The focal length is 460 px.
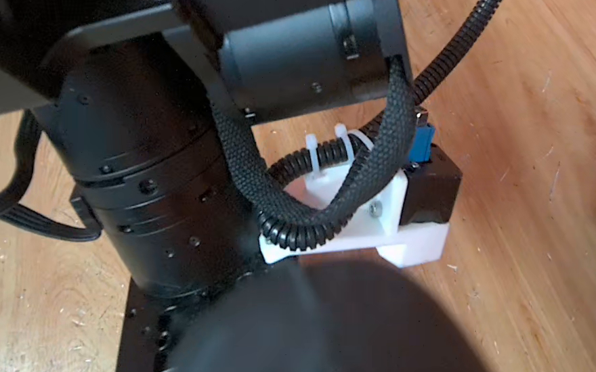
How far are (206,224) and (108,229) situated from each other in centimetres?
3.1

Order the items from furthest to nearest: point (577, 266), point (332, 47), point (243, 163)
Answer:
point (577, 266) → point (243, 163) → point (332, 47)

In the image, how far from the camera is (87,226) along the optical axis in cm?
17.9

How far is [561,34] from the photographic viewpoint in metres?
0.38

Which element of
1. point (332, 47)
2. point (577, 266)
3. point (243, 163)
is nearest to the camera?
point (332, 47)

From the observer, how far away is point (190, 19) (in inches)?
3.73

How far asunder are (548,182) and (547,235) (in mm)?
40

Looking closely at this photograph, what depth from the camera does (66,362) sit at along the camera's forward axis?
0.32 m

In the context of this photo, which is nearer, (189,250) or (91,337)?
(189,250)

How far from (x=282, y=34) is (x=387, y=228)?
0.11m

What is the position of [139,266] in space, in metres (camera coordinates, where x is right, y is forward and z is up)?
(-0.052, 0.170, -0.023)

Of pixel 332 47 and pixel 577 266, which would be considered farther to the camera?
pixel 577 266

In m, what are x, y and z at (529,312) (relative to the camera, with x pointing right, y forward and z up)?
(0.156, 0.309, -0.077)

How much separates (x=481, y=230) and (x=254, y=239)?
21.3 cm

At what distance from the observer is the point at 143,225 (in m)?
0.15

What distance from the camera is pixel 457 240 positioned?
1.074 feet

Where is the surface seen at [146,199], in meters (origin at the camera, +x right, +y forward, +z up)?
(-0.044, 0.146, -0.002)

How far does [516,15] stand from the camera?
394 mm

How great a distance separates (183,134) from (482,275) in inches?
9.92

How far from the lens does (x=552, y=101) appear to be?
36.0 centimetres

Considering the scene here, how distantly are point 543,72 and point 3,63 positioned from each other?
39.8 cm

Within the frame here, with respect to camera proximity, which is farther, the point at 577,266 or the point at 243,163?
the point at 577,266

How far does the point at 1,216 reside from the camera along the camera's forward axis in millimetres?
165
